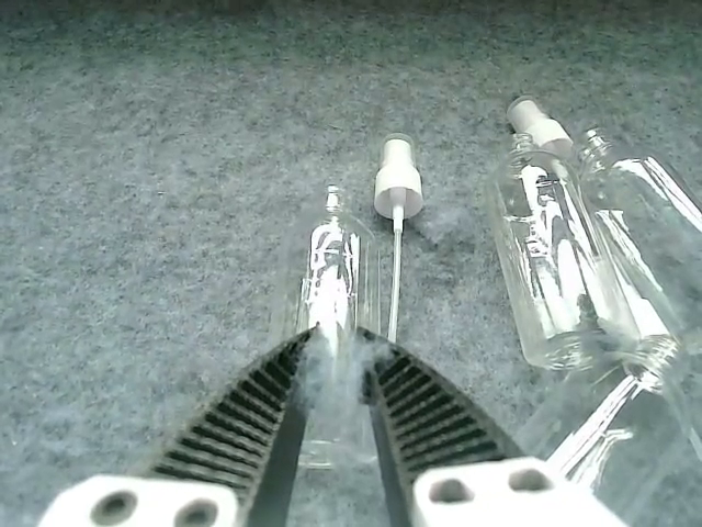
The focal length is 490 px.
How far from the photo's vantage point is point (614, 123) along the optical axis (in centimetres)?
28.8

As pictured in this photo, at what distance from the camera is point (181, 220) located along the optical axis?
0.233 metres

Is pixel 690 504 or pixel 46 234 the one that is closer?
pixel 690 504

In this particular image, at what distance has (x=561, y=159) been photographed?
0.840 feet

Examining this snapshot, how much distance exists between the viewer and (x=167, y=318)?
206 mm

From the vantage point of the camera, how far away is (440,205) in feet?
0.814

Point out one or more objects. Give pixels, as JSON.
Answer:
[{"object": "uncapped bottle", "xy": [330, 265]}]

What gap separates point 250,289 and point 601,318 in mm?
149

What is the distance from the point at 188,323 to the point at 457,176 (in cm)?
15.2

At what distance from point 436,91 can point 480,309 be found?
0.467 ft

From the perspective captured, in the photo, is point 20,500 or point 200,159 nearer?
point 20,500

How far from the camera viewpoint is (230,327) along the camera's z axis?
206 millimetres

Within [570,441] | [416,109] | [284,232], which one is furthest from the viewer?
[416,109]

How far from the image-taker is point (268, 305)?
0.213m

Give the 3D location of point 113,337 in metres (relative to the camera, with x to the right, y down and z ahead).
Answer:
(-0.096, 0.031, 0.201)

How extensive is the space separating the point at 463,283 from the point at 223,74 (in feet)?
0.603

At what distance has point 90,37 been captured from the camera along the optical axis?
29.8cm

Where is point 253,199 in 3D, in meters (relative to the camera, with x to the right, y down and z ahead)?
(-0.047, -0.030, 0.242)
